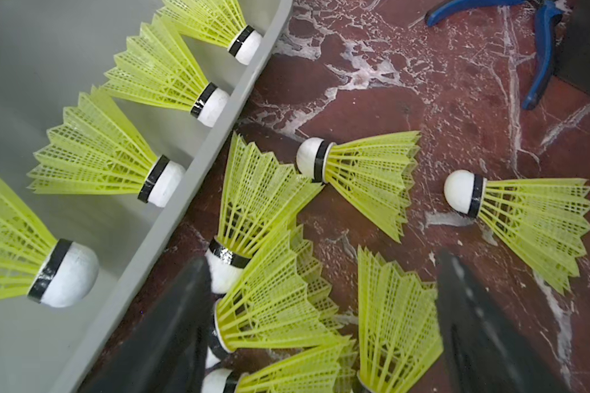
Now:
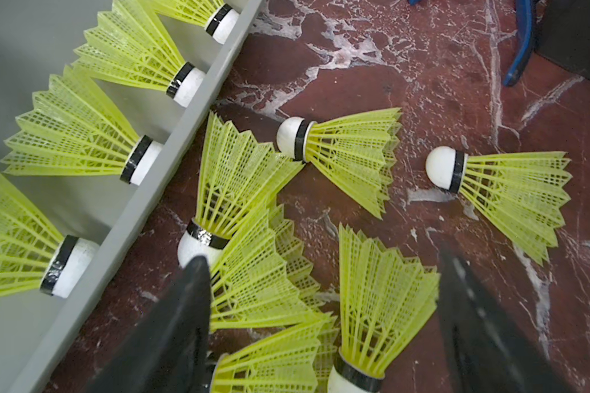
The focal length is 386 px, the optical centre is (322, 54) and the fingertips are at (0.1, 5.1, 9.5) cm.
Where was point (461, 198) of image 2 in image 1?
[480, 223]
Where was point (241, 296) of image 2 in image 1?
[262, 316]
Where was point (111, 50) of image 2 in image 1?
[138, 73]
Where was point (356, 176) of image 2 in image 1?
[374, 198]
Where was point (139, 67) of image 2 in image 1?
[165, 88]
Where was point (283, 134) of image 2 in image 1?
[303, 154]
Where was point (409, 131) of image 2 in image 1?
[427, 154]
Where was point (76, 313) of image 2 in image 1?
[106, 329]
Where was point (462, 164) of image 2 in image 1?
[481, 189]
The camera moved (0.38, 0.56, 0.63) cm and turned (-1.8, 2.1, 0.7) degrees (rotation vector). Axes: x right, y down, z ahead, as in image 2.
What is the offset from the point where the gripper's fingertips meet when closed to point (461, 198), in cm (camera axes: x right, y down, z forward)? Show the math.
Match in image 1: (480, 223)
Lens distortion: small
With the camera's turn undone = (480, 223) rotated by (1.8, -2.1, -0.7) degrees = (464, 205)
Disparity in y = 205 - 198 = 7 px, too small to triangulate
Depth ≈ 26.5 cm
Right of the camera ≈ 9.5 cm
Down from the camera ≈ 9.2 cm
From the fingertips = (right, down, depth) - fingertips = (9.5, 9.2, 26.5) - (0.1, 5.1, 9.5) = (9.4, 4.1, 17.0) cm
Is that point where the fingertips would close? no
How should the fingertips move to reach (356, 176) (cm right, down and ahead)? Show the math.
Match in image 1: (374, 198)
Lens distortion: small
With the camera's turn undone = (374, 198) rotated by (1.8, -2.1, -0.7) degrees = (361, 183)
Disparity in y = 183 - 176 = 7 px, too small to triangulate
Depth ≈ 21.8 cm
Right of the camera ≈ 1.9 cm
Down from the camera ≈ 6.4 cm
From the fingertips = (right, down, depth) - fingertips = (1.9, 6.4, 21.8) - (0.1, 5.1, 9.5) = (1.8, 1.3, 12.3) cm
Is that point where the fingertips would close? no
